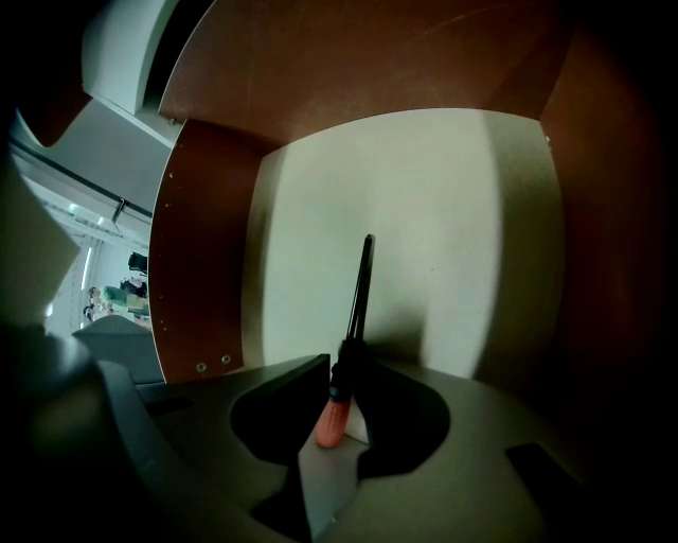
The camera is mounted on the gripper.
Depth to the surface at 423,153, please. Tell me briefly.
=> That's 2.9 inches.
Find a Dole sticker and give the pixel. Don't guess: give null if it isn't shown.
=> null
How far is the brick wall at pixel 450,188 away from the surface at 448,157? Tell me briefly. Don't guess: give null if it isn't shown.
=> null
